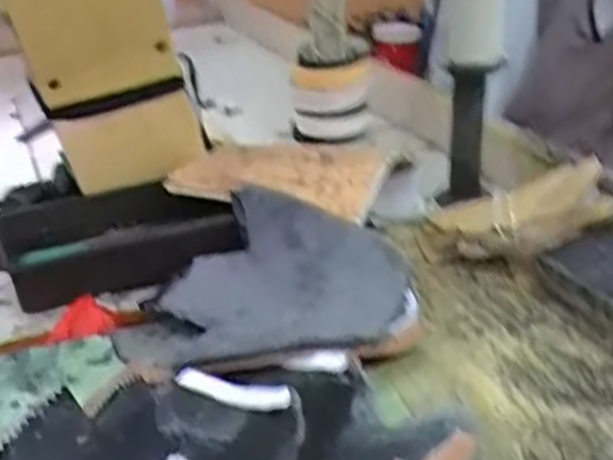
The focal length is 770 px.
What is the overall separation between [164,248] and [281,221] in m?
0.107

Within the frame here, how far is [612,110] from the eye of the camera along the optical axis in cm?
123.7

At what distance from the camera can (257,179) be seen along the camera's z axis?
710mm

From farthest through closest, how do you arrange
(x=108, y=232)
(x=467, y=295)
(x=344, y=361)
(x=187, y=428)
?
(x=108, y=232) → (x=467, y=295) → (x=344, y=361) → (x=187, y=428)

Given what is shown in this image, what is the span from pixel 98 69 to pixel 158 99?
11.1cm

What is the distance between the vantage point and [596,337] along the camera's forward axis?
1.981ft

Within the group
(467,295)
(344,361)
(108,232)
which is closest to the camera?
(344,361)

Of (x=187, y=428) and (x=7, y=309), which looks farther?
(x=7, y=309)

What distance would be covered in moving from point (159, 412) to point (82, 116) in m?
0.393

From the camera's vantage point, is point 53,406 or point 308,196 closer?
point 53,406

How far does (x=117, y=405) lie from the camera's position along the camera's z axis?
19.54 inches

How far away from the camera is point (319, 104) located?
0.894 metres

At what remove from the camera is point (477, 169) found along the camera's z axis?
2.609 feet

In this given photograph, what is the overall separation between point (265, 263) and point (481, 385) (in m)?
0.203

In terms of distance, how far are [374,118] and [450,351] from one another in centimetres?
39.9

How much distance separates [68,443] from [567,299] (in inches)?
16.26

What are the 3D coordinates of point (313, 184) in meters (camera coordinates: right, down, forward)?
(0.006, -0.042, 0.702)

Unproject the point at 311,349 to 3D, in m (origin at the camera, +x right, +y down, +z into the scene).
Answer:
(0.003, 0.082, 0.529)

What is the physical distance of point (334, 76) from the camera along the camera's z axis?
883 mm

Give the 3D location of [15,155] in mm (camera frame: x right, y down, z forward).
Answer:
(-386, -98, 1010)

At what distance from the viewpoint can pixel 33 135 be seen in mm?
1074

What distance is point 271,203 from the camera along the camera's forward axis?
671 mm

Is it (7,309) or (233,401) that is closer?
(233,401)
